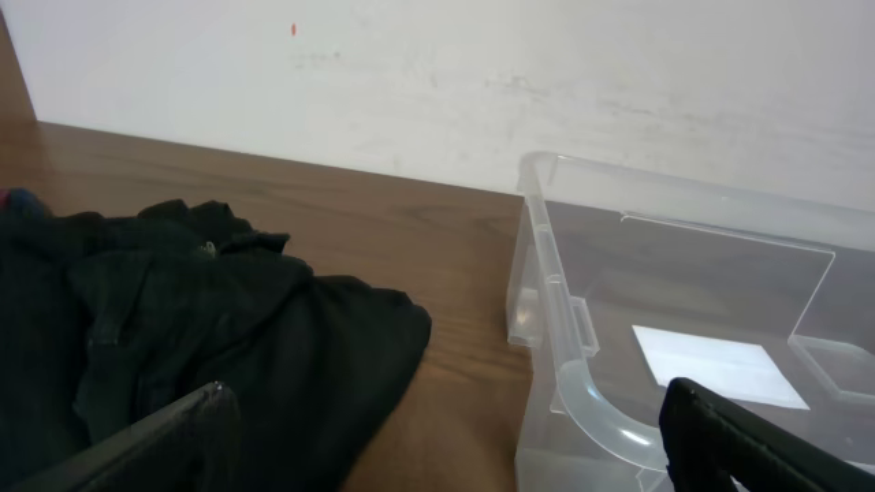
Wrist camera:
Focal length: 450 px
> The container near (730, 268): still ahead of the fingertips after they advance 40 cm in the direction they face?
No.
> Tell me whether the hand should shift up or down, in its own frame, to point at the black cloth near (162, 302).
Shift down.
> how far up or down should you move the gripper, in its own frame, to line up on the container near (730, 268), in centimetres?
It's 12.0 cm down in the gripper's frame.
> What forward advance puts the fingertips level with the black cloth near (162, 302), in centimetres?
It's 13.7 cm.
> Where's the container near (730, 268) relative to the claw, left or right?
right
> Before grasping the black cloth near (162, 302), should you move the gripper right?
No.
